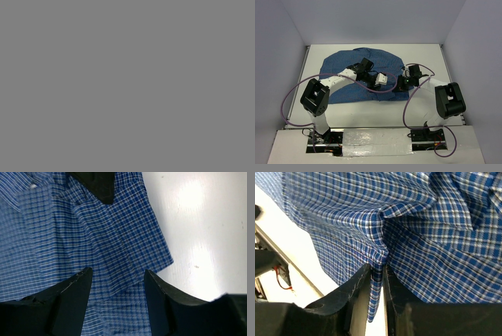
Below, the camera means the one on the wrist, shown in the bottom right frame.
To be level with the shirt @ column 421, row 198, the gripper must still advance 0.9 in.
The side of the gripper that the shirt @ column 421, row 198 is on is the right.
